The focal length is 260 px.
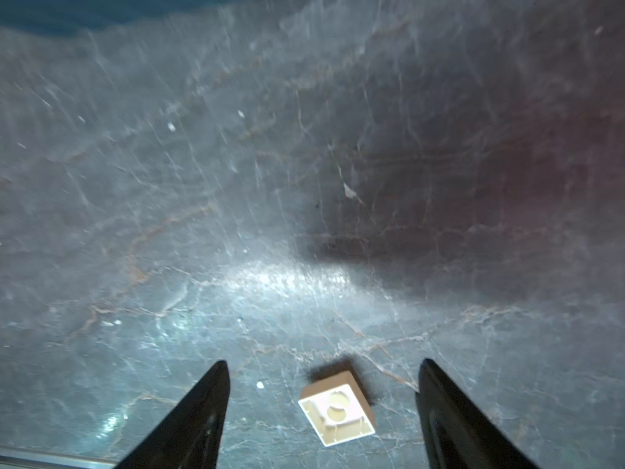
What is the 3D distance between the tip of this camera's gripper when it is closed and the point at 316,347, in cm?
5.6

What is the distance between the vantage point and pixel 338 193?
12.6 cm

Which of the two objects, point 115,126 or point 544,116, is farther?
point 115,126

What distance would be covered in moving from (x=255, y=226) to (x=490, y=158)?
113mm

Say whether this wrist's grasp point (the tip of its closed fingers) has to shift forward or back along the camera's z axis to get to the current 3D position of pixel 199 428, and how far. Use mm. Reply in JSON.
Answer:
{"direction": "back", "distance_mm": 20}

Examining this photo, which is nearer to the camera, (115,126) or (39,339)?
(115,126)

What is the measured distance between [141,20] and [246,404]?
8.12 inches

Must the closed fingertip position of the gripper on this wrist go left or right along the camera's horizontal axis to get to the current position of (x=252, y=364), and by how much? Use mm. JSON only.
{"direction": "left", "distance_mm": 40}

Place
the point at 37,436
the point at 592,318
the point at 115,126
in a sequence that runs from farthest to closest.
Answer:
the point at 37,436 > the point at 115,126 > the point at 592,318

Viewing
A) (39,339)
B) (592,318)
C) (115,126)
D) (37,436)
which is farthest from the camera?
(37,436)

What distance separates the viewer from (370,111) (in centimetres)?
11.4

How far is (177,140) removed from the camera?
0.447 ft

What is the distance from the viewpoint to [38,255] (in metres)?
0.176

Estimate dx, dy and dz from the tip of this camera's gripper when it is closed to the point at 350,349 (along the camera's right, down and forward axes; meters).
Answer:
(0.018, 0.010, 0.050)

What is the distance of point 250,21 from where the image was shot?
0.376 feet

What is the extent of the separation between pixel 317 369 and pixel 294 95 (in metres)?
0.137

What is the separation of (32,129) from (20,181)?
1.32 inches

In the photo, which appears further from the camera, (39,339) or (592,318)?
(39,339)

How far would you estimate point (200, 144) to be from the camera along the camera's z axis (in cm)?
13.4

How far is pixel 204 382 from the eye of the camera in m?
0.083

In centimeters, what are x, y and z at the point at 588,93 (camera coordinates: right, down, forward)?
(10.6, -5.1, 9.7)

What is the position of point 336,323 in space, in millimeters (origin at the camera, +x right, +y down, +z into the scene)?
(13, 45, 144)

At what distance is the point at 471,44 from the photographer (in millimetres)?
100

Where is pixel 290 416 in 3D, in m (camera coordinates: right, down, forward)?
(-0.014, 0.107, 0.169)

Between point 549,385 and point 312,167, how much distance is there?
15.6 cm

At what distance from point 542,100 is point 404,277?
0.288 ft

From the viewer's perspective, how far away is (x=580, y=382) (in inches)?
4.98
